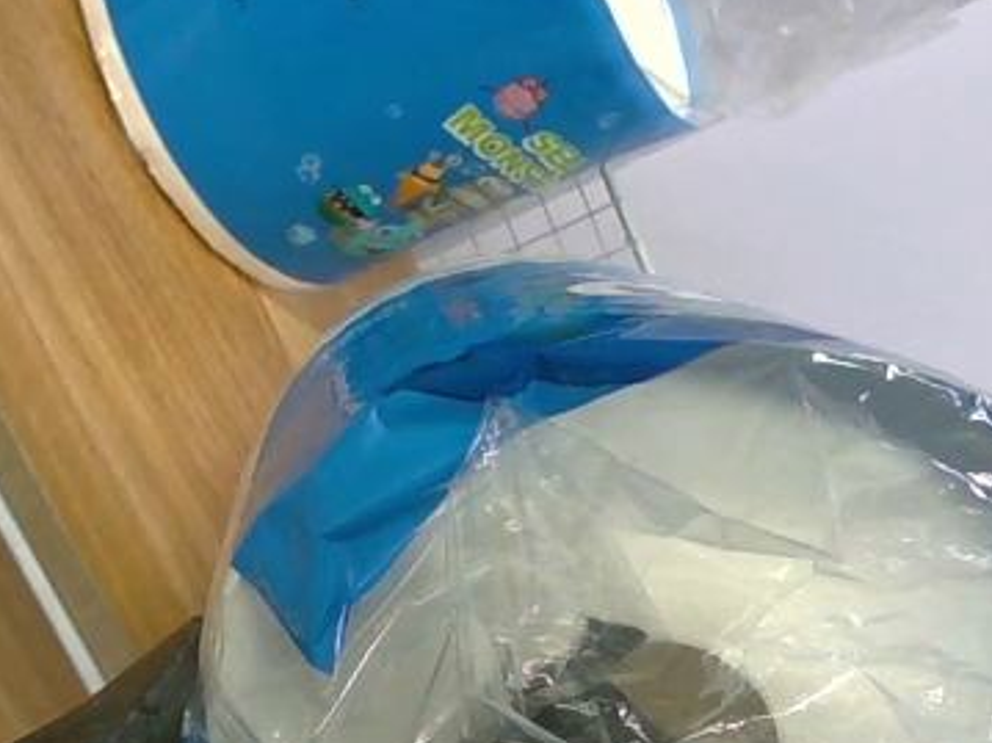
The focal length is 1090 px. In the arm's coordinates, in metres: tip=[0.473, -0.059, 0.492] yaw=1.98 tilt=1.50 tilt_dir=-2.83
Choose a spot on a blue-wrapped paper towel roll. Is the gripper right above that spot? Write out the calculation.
Blue-wrapped paper towel roll: at (534, 462)
Going straight down, the gripper lands at: (371, 645)
Gap right in the image ≈ -0.024 m, ignoring height (the point only appears right of the landing spot because of the viewpoint)
Gap up in the image ≈ 0.000 m
Image right, in the arm's axes = (cos(yaw), sin(yaw)) = (cos(1.98), sin(1.98)) = (-0.398, 0.917)
Image up, in the arm's axes = (-sin(yaw), cos(yaw)) = (-0.917, -0.398)
Move = gap right * image right + gap up * image up = -0.024 * (-0.398, 0.917) + 0.000 * (-0.917, -0.398) = (0.010, -0.022) m
New position = tip + move = (0.473, -0.059) + (0.010, -0.022) = (0.483, -0.081) m
Distance to move = sqrt(0.010^2 + (-0.022)^2) = 0.024 m
Lined up (within 0.02 m)? 0.024 >= 0.02, so no
